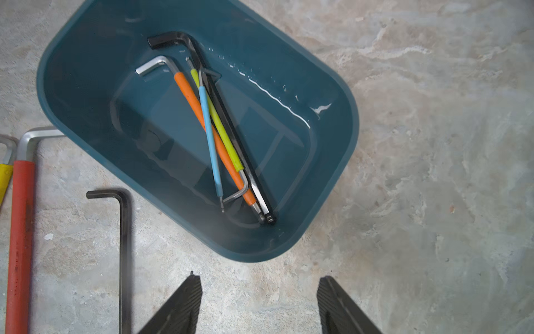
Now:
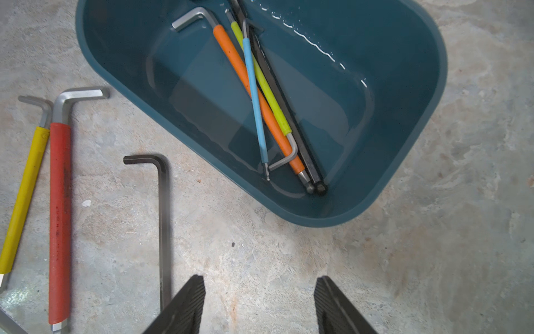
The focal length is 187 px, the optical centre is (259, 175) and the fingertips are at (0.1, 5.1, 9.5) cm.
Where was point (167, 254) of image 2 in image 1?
[127, 285]
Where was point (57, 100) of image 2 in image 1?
[21, 138]
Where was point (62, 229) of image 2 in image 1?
[22, 264]
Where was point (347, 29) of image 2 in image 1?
[288, 82]
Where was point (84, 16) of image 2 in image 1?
[44, 79]
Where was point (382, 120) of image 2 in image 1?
[321, 159]
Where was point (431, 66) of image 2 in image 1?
[348, 115]
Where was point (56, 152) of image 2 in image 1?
[19, 188]
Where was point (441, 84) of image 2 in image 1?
[355, 130]
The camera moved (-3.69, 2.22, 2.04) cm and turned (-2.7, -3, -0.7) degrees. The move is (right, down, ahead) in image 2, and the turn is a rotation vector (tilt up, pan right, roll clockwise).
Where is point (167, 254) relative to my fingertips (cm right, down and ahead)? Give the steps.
In image 1: (127, 285)
Lens distortion: small
With the camera's turn undone = (127, 285) rotated by (2.7, 3, 0.7) degrees = (143, 269)
Parallax in x = 143 − 167 = -24 px
Pixels from centre = 143 − 259 = -116 px
Depth = (focal length × move right − pixels from centre × move ahead) ÷ parallax = (187 × (-3.69) − (-116) × 2.04) ÷ (-24) = (-690.03 − (-236.64)) ÷ (-24) = -453.39 ÷ (-24) = 18.9 cm
Right of the camera ≈ -9.3 cm
Down from the camera ≈ 7.4 cm
From the fingertips = (right, down, depth) − fingertips = (-9.3, 7.4, 18.9) − (0.1, 5.1, 9.5) = (-9.4, 2.3, 9.4) cm
Would the fingertips close on that exact spot? no
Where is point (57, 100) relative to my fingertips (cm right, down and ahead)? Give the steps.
In image 1: (21, 138)
Lens distortion: small, but non-square pixels can throw off triangulation
Depth ≈ 19.2 cm
Right of the camera ≈ -20.8 cm
Down from the camera ≈ -7.3 cm
From the fingertips = (right, down, depth) − fingertips = (-20.8, -7.3, 19.2) − (0.1, 5.1, 9.5) = (-20.9, -12.4, 9.7) cm
Would the fingertips close on that exact spot? no
